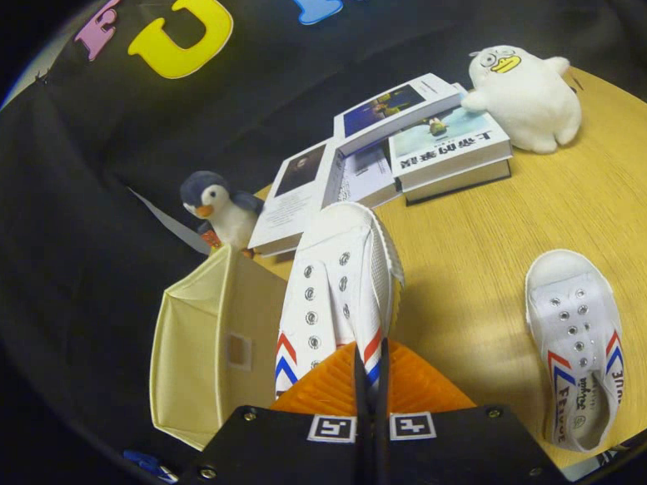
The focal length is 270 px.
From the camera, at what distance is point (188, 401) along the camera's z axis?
0.979 ft

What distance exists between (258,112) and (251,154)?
0.520 ft

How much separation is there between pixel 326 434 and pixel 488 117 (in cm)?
42.7

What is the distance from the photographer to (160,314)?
35.7cm

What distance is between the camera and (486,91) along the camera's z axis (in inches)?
10.97

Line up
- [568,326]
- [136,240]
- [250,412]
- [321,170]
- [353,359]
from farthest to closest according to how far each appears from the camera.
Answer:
[136,240] > [321,170] > [568,326] > [353,359] > [250,412]

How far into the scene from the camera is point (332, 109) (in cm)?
65.7

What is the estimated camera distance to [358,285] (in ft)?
0.462

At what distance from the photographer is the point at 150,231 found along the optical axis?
95.0cm

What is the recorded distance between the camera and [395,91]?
464mm

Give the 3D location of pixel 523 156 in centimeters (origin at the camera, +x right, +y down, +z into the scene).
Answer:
(28.8, -14.7, 30.4)

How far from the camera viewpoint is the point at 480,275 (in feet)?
0.894

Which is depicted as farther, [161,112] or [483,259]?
[161,112]

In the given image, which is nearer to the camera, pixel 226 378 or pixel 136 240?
pixel 226 378

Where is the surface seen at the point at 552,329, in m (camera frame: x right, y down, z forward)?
(0.184, 0.087, 0.156)

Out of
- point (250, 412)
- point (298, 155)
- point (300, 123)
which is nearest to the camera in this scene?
point (250, 412)

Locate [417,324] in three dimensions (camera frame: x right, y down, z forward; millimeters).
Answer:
(107, 111, 294)

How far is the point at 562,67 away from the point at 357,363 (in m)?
0.479

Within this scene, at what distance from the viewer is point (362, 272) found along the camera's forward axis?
0.142 metres

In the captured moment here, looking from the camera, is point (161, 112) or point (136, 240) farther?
point (136, 240)

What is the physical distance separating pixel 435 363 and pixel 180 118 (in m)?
0.933

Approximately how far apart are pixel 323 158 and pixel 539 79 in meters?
0.422

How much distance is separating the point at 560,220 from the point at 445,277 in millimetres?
168
